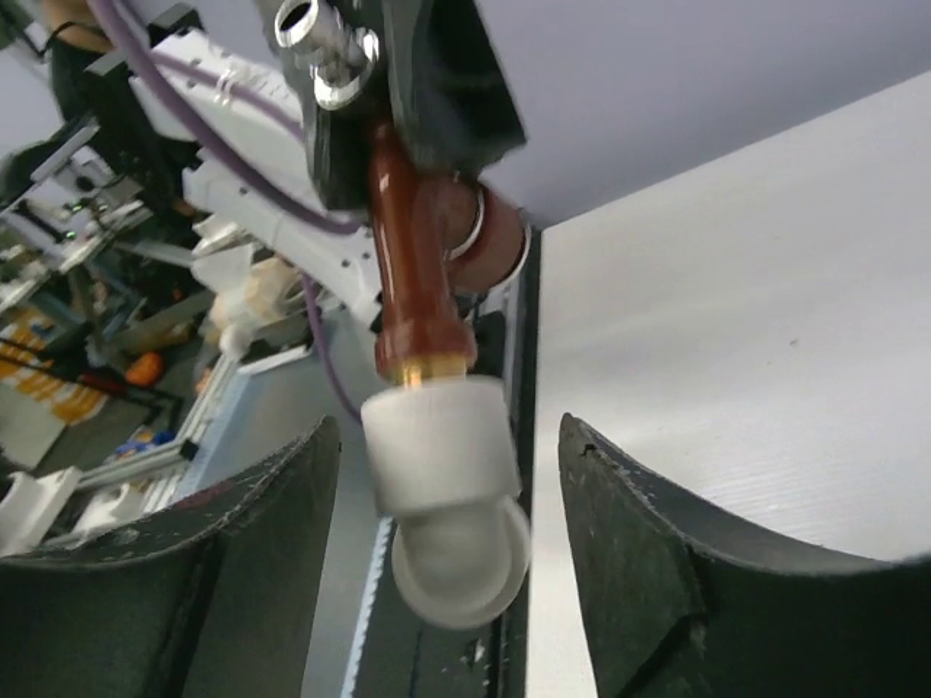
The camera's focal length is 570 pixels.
the white elbow fitting located at column 441, row 447 lateral offset from jaws (mm; use signs: + is left): 2
